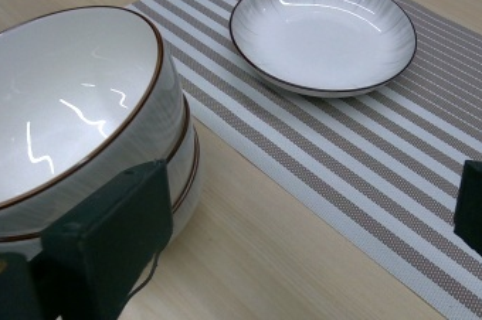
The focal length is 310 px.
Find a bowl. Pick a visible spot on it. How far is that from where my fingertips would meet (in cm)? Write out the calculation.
Where the fingertips would meet: at (310, 167), depth: about 11.2 cm
Bowl: at (322, 33), depth: about 33.3 cm
Ahead = object depth - fingertip depth = 33.3 - 11.2 = 22.1 cm
Right of the fingertips: about 3.1 cm
Down from the fingertips: about -13.3 cm
Straight-line distance = sqrt(ahead^2 + right^2 + down^2) = sqrt(22.1^2 + 3.1^2 + (-13.3)^2) = 26.0 cm
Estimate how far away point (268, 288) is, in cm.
20.1
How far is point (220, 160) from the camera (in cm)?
25.0
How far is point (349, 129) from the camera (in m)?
0.273
